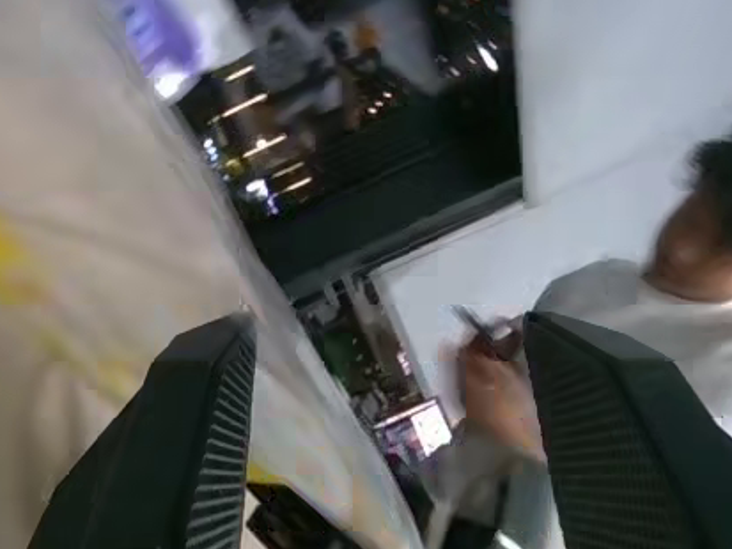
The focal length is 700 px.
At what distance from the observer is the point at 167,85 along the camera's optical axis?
2.225 feet

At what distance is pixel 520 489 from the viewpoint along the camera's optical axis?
21.6 cm

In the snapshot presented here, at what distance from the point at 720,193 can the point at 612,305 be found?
7.84 inches

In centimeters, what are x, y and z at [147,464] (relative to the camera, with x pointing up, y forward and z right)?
(-1.9, 6.7, -2.1)

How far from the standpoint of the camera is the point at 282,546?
0.242m

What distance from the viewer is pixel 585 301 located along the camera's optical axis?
39.21 inches

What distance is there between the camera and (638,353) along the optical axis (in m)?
0.086

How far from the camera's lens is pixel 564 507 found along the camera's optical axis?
94 millimetres

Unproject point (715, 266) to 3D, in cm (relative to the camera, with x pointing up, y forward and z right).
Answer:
(1.0, 95.9, 46.2)

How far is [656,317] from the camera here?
97.0 cm

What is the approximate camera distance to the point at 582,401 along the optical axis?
0.289 feet

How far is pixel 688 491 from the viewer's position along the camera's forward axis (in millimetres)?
65

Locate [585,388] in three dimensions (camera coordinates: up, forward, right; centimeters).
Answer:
(-1.4, 8.7, 2.6)
